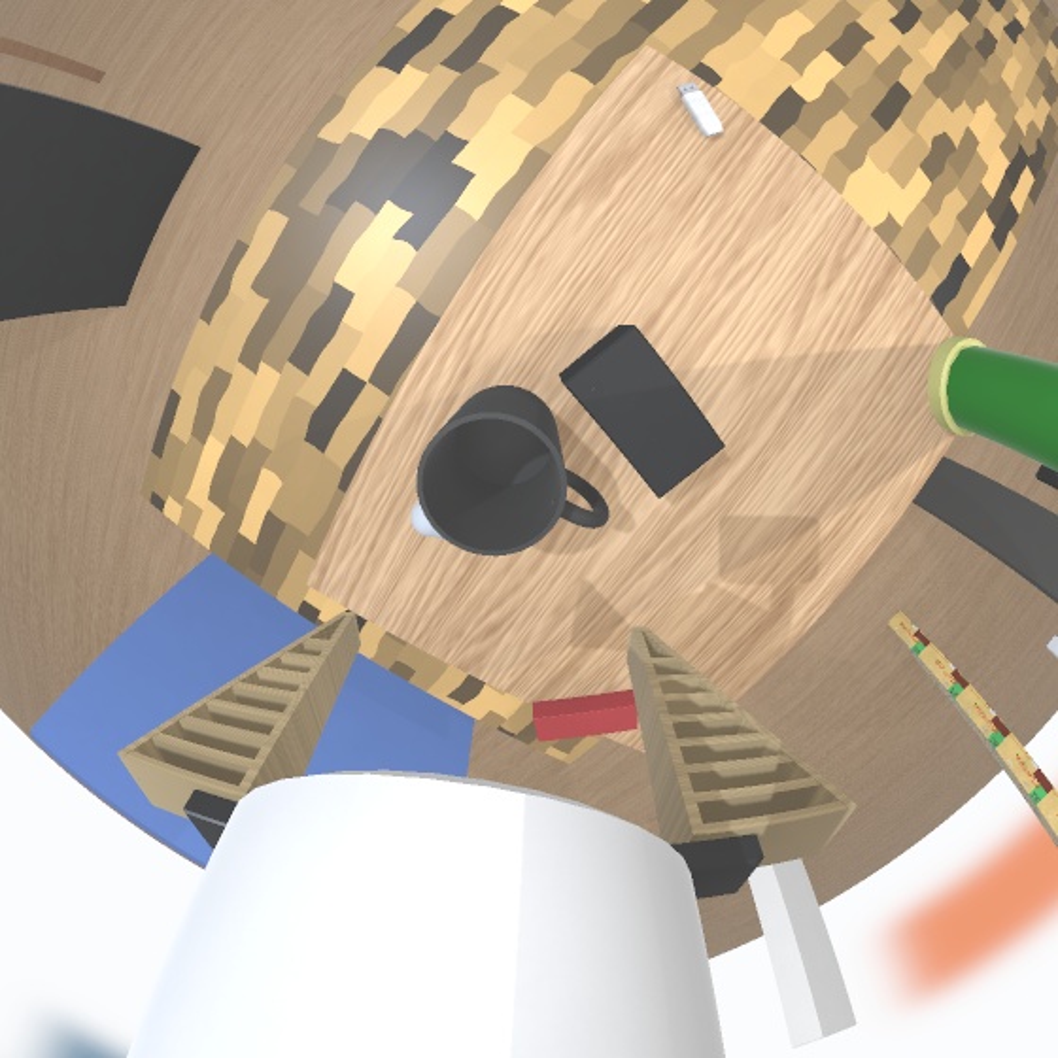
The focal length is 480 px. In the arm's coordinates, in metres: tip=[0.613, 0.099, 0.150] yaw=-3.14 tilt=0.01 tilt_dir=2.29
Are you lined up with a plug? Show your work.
Plug: pixel (699, 110)
Going straight down, the gripper lands at: (519, 443)
Offset right in the image ≈ 0.115 m
Offset up in the image ≈ 0.256 m
Image right, in the arm's axes = (cos(yaw), sin(yaw)) = (cos(-3.14), sin(-3.14)) = (-1.000, -0.002)
Image up, in the arm's axes = (-sin(yaw), cos(yaw)) = (0.002, -1.000)
Move = offset right · image right + offset up · image up = 0.115 · (-1.000, -0.002) + 0.256 · (0.002, -1.000) = (-0.114, -0.256) m
Target = tip + move = (0.613, 0.099) + (-0.114, -0.256) = (0.499, -0.157) m
Length of the move = √((-0.114)² + (-0.256)²) = 0.280 m
Lined up (within 0.02 m)? 0.280 ≥ 0.02, so no
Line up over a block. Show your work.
Block: pixel (643, 409)
Going straight down, the gripper lands at: (519, 443)
Offset right in the image ≈ 0.073 m
Offset up in the image ≈ 0.039 m
Image right, in the arm's axes = (cos(yaw), sin(yaw)) = (cos(-3.14), sin(-3.14)) = (-1.000, -0.002)
Image up, in the arm's axes = (-sin(yaw), cos(yaw)) = (0.002, -1.000)
Move = offset right · image right + offset up · image up = 0.073 · (-1.000, -0.002) + 0.039 · (0.002, -1.000) = (-0.073, -0.039) m
Target = tip + move = (0.613, 0.099) + (-0.073, -0.039) = (0.540, 0.060) m
Length of the move = √((-0.073)² + (-0.039)²) = 0.083 m
Lined up to begin with (within 0.02 m)? 0.083 ≥ 0.02, so no
